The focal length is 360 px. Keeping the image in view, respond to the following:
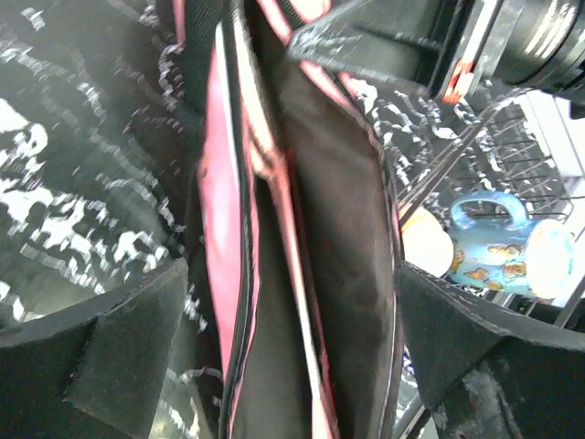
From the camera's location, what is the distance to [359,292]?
0.742 ft

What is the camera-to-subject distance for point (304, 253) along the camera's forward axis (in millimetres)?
250

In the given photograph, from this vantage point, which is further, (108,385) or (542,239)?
(542,239)

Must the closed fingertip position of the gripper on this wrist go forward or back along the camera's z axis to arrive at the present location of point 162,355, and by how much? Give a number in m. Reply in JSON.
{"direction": "back", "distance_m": 0.026}

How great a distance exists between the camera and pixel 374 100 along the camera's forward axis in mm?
439

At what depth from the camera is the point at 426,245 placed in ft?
1.188

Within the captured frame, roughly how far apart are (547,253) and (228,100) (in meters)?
0.358

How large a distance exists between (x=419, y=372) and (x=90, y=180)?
0.297 metres

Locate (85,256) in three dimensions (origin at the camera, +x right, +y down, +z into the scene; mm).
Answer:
(-178, 29, 302)

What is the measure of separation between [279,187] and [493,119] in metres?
0.458

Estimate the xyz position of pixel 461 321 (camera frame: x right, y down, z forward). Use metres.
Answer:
(0.043, 0.025, 0.090)

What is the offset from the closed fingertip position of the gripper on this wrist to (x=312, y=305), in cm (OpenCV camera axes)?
(1.5, 4.0, 10.6)

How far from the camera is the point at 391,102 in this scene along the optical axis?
17.76 inches

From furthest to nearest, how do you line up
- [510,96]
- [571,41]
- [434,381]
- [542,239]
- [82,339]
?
1. [510,96]
2. [542,239]
3. [571,41]
4. [434,381]
5. [82,339]

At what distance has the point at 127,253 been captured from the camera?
316 mm

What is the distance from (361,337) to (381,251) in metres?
0.061

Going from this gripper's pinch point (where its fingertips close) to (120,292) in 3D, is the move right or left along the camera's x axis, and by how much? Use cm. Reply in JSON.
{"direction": "left", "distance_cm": 5.0}

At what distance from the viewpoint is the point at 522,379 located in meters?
0.066

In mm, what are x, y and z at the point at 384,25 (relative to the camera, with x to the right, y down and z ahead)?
(48, -105, 187)

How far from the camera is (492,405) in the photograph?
0.076 m

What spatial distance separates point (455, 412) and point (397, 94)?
0.431 meters

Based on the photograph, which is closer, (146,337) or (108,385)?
(108,385)

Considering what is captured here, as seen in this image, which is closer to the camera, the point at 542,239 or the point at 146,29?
the point at 146,29

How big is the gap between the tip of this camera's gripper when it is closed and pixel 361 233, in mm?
80

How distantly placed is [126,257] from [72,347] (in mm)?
263

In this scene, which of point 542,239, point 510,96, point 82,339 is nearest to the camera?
point 82,339

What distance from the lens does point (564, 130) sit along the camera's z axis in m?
0.626
